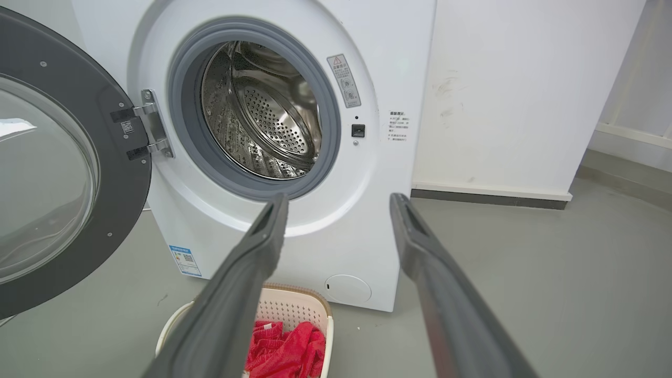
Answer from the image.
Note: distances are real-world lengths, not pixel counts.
distance from point (55, 343) to point (269, 363):
600mm
straight-line distance point (136, 354) to point (577, 349):
1025mm
real distance point (104, 190) to point (515, 326):
929mm
camera range to point (515, 326):
613mm
camera depth of point (104, 190):
455mm
